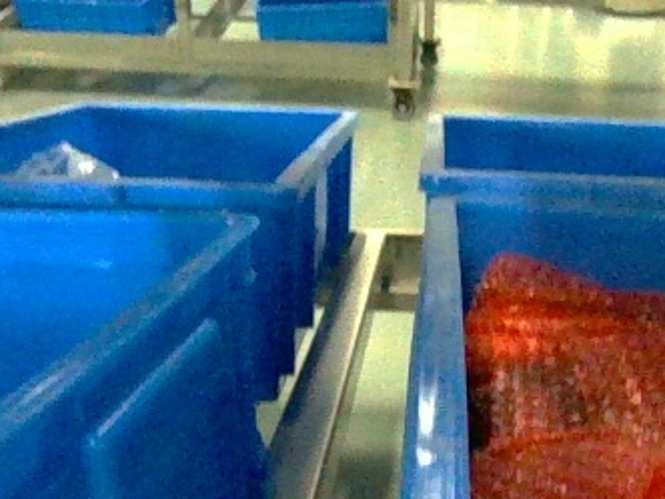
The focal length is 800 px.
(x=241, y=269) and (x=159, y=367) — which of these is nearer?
(x=159, y=367)

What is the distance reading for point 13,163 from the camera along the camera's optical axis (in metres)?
0.859

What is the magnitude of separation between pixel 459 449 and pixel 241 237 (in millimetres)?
199

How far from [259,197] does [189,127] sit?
47.5cm

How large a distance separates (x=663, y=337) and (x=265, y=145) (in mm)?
640

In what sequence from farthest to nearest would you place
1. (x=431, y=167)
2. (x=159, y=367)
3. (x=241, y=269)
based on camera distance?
(x=431, y=167) > (x=241, y=269) > (x=159, y=367)

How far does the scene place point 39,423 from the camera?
227 millimetres

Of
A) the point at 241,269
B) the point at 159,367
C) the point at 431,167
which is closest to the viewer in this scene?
the point at 159,367

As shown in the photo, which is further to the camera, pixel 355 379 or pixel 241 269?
pixel 355 379

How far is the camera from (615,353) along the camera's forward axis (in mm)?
445

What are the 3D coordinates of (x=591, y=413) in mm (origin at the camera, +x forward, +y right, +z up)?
(404, 135, -85)

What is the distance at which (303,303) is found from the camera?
71.5 centimetres

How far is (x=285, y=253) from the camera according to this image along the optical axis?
603mm

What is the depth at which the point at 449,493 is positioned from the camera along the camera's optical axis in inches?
8.36

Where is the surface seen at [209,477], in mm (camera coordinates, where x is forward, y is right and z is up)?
(370, -57, -107)

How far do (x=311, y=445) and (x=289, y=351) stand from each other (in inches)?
5.14

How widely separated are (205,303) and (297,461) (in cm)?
18.8

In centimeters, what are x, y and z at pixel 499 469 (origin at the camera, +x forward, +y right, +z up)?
(38.4, 8.3, -10.9)

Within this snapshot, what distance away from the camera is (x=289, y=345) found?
2.096ft

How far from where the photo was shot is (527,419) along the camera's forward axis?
40.2 cm

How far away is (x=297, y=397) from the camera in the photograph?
23.16 inches

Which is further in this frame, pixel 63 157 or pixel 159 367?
pixel 63 157

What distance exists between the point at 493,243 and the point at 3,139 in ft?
1.791
